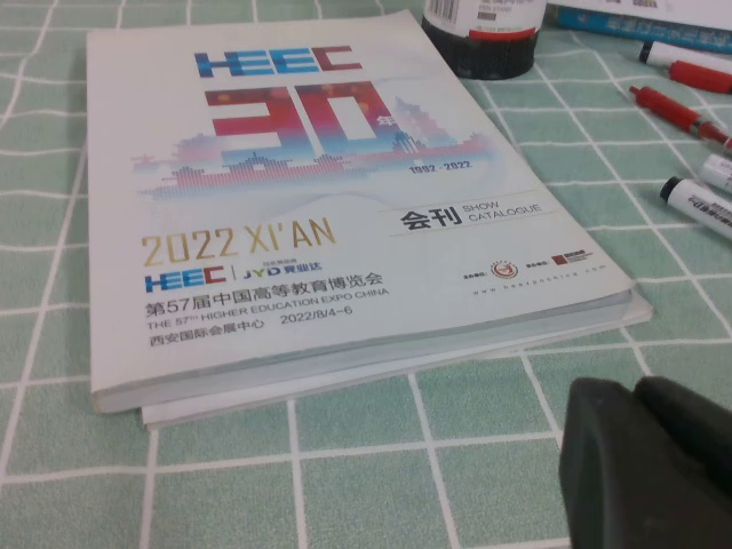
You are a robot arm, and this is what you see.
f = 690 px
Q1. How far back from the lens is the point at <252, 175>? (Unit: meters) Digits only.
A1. 0.345

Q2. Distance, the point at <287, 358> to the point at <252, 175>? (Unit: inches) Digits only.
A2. 4.8

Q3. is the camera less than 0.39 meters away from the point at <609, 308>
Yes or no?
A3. Yes.

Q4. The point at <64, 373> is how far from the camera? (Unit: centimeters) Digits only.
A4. 26.9

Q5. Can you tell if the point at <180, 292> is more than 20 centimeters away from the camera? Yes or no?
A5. Yes.

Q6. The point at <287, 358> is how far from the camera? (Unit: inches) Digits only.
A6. 10.3

